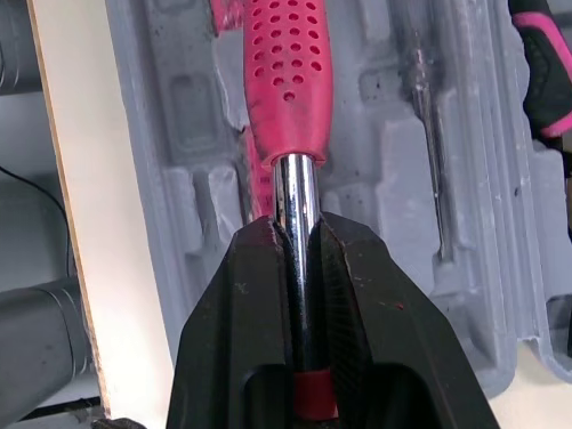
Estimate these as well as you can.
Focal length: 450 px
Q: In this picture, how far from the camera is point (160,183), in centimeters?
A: 15.3
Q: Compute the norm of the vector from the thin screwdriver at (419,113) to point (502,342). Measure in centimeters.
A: 8.6
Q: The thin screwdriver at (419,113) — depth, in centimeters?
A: 15.8
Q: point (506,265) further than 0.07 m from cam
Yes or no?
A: Yes
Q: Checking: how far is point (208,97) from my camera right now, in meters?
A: 0.154
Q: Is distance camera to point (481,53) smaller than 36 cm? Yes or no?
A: Yes
